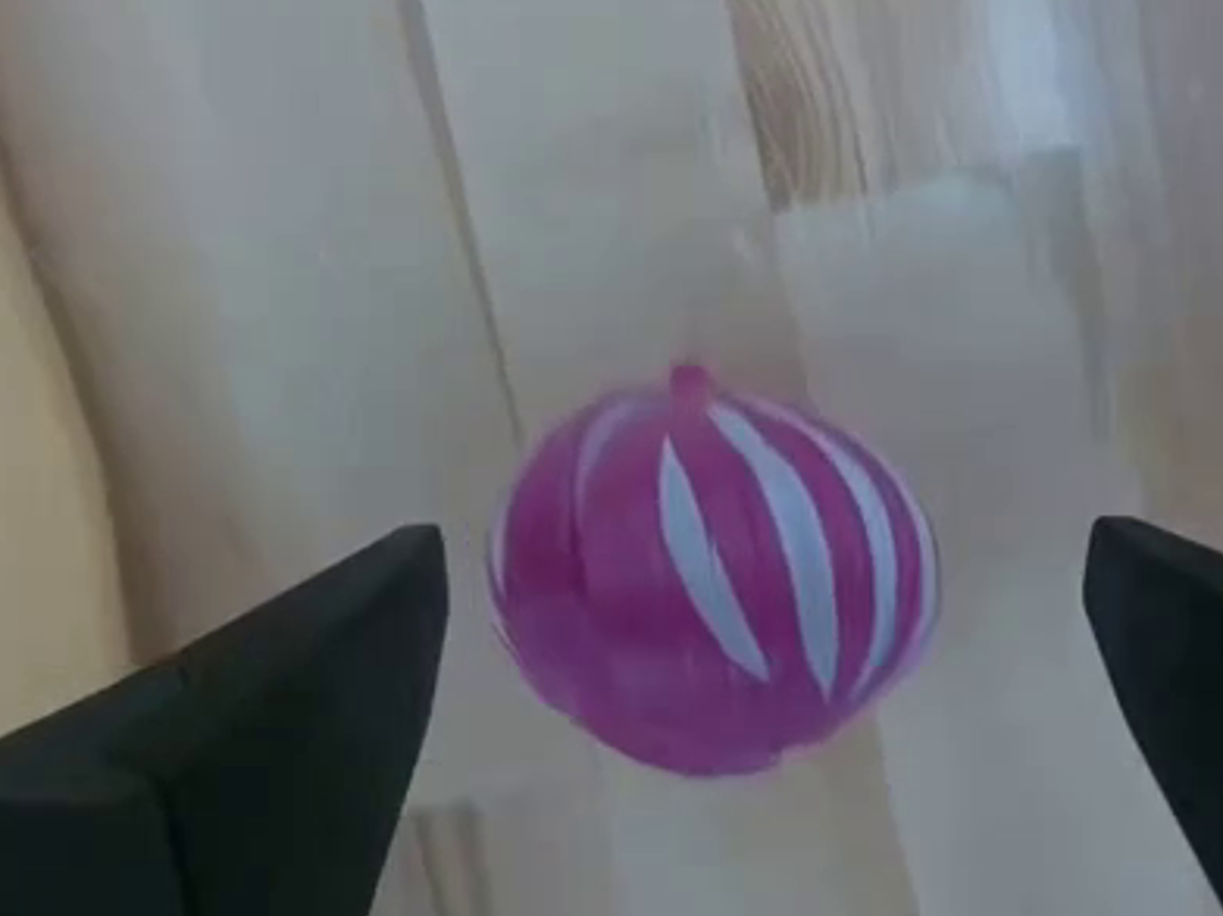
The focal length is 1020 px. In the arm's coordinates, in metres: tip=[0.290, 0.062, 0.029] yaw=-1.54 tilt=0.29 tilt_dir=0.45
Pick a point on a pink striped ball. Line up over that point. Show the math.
Pink striped ball: at (714, 576)
Where the gripper would land: (773, 557)
Offset right in the image ≈ -0.005 m
Offset up in the image ≈ -0.001 m
Image right, in the arm's axes = (cos(yaw), sin(yaw)) = (cos(-1.54), sin(-1.54)) = (0.031, -1.000)
Image up, in the arm's axes = (-sin(yaw), cos(yaw)) = (1.000, 0.031)
Move = offset right × image right + offset up × image up = -0.005 × (0.031, -1.000) + (-0.001) × (1.000, 0.031) = (-0.001, 0.005) m
Target = tip + move = (0.290, 0.062) + (-0.001, 0.005) = (0.289, 0.067) m
Length of the move = √((-0.001)² + 0.005²) = 0.005 m
Already lined up (within 0.02 m)? 0.005 < 0.02, so yes
